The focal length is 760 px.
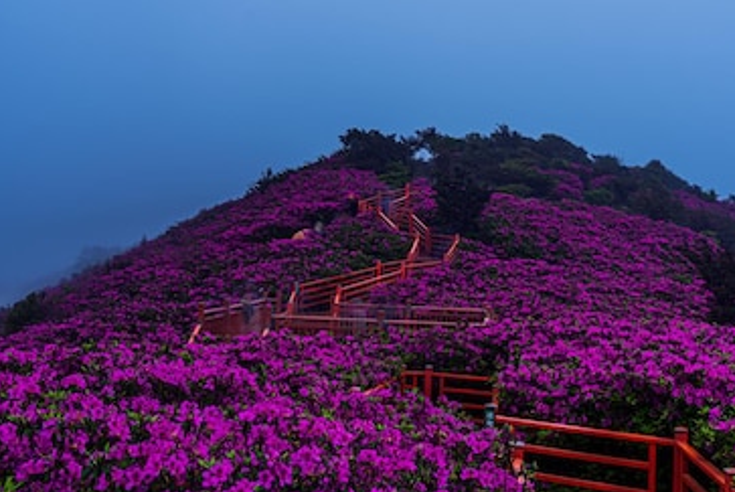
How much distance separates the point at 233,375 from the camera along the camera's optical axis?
23.3 feet

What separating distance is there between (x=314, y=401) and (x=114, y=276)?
2020 cm

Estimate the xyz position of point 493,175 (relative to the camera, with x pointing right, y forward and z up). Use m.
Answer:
(5.89, 35.49, 3.32)

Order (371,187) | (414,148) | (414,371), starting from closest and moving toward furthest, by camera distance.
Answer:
(414,371) < (371,187) < (414,148)

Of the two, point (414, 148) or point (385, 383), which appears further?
point (414, 148)

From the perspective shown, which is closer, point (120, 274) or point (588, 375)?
point (588, 375)

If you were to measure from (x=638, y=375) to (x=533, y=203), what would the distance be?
22.3 m

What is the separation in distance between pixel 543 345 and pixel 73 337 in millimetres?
12361

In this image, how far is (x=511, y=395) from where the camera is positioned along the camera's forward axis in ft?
27.5

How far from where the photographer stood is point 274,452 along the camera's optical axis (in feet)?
14.3

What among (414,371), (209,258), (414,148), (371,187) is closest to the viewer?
(414,371)

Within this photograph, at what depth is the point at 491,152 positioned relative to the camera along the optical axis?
40.6 meters

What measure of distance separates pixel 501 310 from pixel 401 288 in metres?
3.45

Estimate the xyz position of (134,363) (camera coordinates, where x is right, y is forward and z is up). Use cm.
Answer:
(-234, 790, -117)

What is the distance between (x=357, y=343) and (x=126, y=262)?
63.0 feet

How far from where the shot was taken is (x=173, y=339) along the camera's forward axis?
428 inches

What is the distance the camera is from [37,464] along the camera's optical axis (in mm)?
4149

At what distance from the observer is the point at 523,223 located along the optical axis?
26.1 metres

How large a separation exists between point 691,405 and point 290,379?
12.2ft

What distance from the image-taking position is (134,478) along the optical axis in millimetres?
3868

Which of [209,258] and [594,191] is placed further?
[594,191]

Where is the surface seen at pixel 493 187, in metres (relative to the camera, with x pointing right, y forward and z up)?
(5.57, 33.62, 2.61)

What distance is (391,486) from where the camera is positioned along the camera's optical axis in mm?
3983
